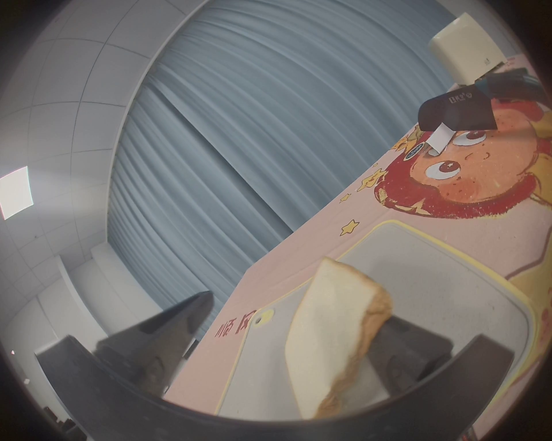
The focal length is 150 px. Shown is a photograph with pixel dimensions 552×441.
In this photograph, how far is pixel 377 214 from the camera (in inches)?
7.15

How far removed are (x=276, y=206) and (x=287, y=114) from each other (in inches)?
22.72

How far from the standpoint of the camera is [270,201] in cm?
94.6

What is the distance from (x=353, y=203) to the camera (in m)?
0.274

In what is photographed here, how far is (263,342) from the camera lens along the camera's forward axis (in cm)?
14.3

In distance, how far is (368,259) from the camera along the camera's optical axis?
0.438 feet

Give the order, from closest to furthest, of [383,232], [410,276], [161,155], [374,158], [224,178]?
[410,276], [383,232], [374,158], [224,178], [161,155]

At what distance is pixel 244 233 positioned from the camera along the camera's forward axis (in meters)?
1.105

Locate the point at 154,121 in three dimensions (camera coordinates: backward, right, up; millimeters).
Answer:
(-992, -1143, 940)

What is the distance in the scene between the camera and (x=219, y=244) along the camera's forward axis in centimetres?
123.4

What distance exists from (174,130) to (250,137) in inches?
28.64

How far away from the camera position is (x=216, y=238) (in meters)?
1.218

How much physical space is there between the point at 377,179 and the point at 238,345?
38.3cm

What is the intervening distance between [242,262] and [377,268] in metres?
1.213

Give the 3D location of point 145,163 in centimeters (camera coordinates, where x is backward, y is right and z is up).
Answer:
(-116.1, -132.7, 58.1)

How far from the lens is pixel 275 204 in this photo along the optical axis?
0.950 metres

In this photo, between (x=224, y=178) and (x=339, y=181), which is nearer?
(x=339, y=181)

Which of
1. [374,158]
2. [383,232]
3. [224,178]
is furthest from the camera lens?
[224,178]

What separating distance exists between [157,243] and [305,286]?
194.4 cm

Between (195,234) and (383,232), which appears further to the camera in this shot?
(195,234)

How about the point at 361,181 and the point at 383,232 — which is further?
the point at 361,181

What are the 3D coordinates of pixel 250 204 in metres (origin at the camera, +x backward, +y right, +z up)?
(-1.000, -0.171, 0.108)
